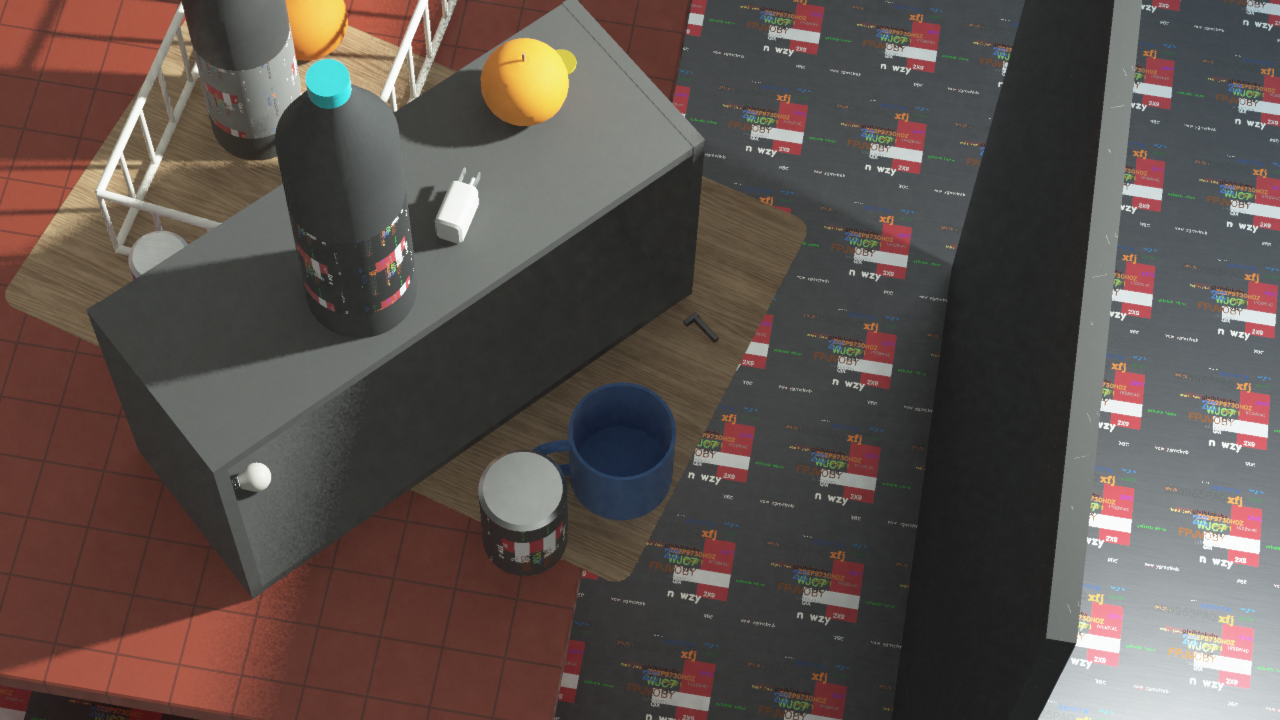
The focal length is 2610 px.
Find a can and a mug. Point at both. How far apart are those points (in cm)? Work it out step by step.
Can: at (524, 512), depth ≈ 215.5 cm
Mug: at (619, 451), depth ≈ 229.6 cm
Gap across the image ≈ 9.0 cm
Depth gap = 229.6 - 215.5 = 14.1 cm
Total distance = sqrt(gap across the image^2 + depth gap^2) = sqrt(9.0^2 + 14.1^2) = 16.7 cm
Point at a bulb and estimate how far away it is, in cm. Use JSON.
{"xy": [253, 478], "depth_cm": 224.4}
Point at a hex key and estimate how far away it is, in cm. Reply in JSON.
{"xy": [701, 325], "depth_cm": 235.0}
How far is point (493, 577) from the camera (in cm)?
224.7
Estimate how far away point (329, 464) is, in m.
2.277
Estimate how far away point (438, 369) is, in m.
2.319
